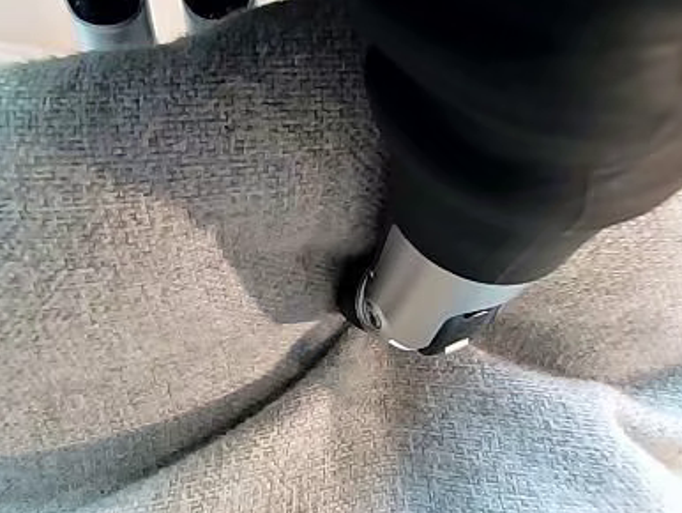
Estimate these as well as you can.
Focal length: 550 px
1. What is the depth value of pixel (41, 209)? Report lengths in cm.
7.4 centimeters
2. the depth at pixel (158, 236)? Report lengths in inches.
3.0 inches
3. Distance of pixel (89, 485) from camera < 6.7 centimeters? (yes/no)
No
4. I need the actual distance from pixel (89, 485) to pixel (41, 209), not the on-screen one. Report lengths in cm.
5.2 centimeters
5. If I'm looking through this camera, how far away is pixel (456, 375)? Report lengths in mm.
111 millimeters
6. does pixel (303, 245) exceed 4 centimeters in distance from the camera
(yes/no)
Yes
